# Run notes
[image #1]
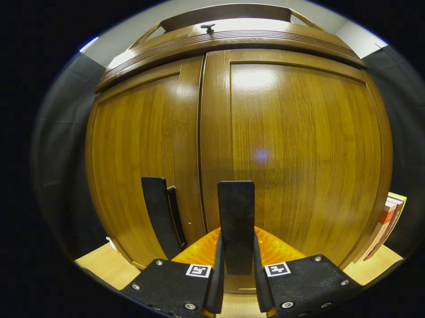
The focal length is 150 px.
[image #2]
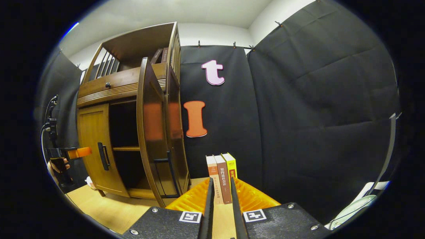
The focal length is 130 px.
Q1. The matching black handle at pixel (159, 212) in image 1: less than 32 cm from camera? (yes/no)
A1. Yes

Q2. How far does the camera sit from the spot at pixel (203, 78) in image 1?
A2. Depth: 15.9 cm.

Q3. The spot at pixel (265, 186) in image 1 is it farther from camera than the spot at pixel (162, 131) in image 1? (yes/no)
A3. No

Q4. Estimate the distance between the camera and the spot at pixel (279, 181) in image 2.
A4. Approximately 85.0 cm.

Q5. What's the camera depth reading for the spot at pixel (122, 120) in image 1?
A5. Around 20.0 cm.

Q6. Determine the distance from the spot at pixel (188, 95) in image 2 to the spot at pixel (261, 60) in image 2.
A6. 83.2 cm or so.

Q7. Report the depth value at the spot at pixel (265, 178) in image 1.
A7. Roughly 14.5 cm from the viewpoint.

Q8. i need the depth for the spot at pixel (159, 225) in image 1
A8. Approximately 14.3 cm.

